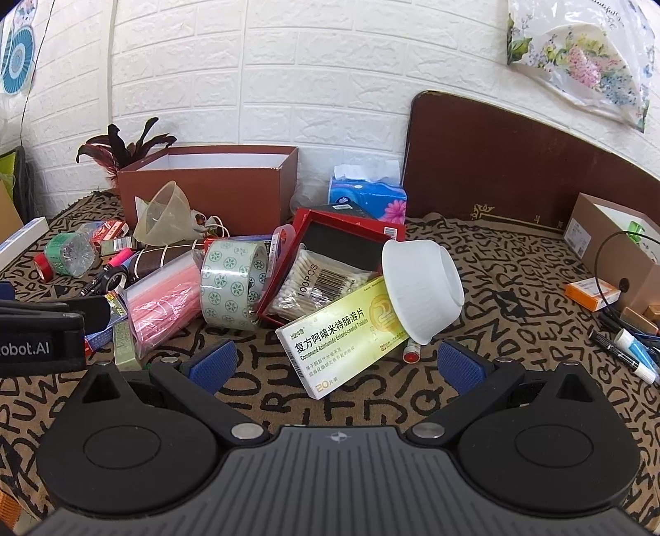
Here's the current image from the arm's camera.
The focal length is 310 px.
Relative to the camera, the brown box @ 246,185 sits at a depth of 0.406 m.
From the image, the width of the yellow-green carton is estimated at 0.064 m.
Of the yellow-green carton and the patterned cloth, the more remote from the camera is the patterned cloth.
